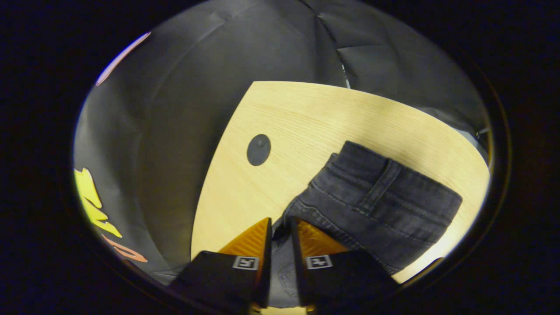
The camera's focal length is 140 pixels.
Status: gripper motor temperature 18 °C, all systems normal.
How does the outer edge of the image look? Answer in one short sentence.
The edges and corners are black, with the scene showing through a rounded opening.

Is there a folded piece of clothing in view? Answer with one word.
Yes

What distance separates the jeans at pixel (376, 197) from the camera?
10.0 cm

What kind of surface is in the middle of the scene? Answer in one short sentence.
It is a pale, wood-look tabletop with a curved edge.

Find the distance between point (295, 103) and the jeans at pixel (376, 197).
18.6 cm

Please tell me whether point (302, 240) or the table at pixel (306, 118) is farther from the camera.
the table at pixel (306, 118)

What distance is point (302, 178) from the camera at?
17.8 cm

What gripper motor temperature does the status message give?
18 °C

